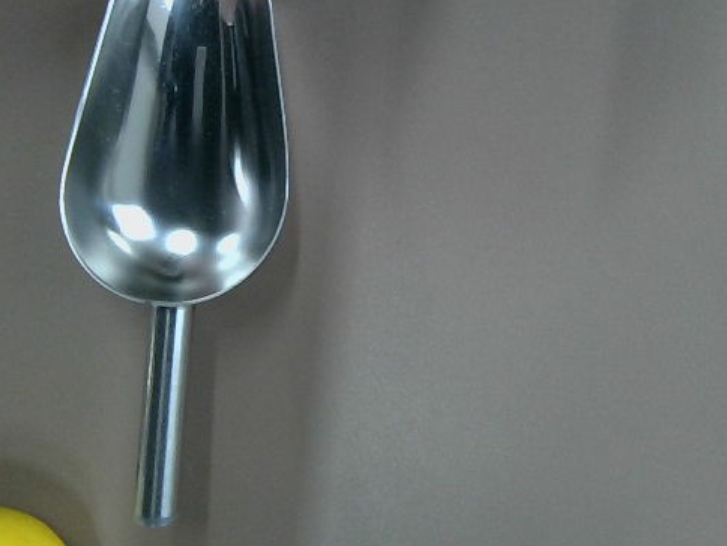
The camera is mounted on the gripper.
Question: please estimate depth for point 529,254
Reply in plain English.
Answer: The camera is 324 millimeters from point 529,254.

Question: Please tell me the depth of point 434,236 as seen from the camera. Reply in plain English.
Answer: I'd say 327 millimeters.

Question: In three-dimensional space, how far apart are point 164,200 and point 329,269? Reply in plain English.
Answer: It comes to 83 millimeters.

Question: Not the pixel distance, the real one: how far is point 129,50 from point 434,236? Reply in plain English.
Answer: Somewhere around 158 millimeters.

